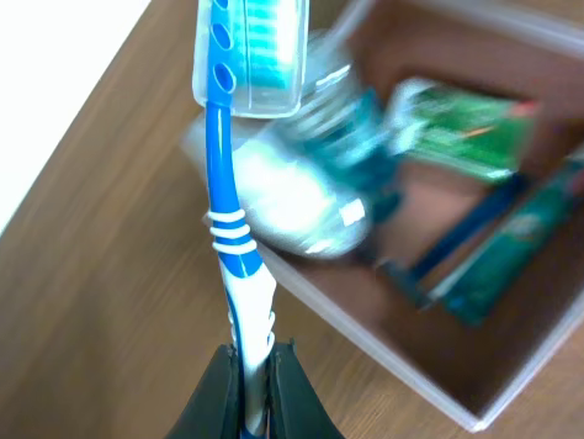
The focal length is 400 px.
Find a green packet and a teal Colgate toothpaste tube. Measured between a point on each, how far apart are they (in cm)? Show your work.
Green packet: at (458, 128), depth ≈ 27.2 cm
Teal Colgate toothpaste tube: at (472, 289), depth ≈ 26.9 cm
Offset across the image ≈ 10.9 cm
Depth offset = 27.2 - 26.9 = 0.3 cm
Straight-line distance = √(offset across the image² + depth offset²) = √(10.9² + 0.3²) = 10.9 cm
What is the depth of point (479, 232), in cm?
28.2
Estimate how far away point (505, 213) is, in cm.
27.7
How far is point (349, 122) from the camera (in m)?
0.190
